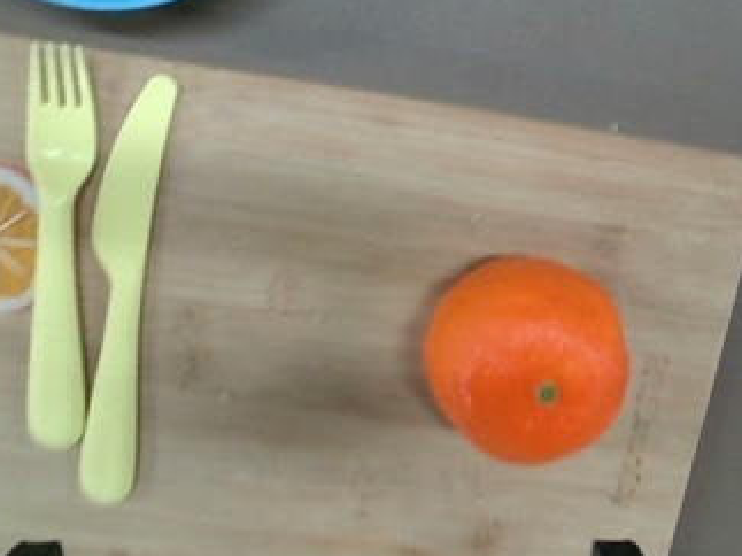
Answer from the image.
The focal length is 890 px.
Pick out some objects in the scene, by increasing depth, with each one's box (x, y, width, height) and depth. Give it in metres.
1. orange fruit: [423, 255, 206, 209]; 0.302 m
2. yellow fork: [25, 41, 74, 407]; 0.332 m
3. yellow knife: [78, 74, 101, 431]; 0.340 m

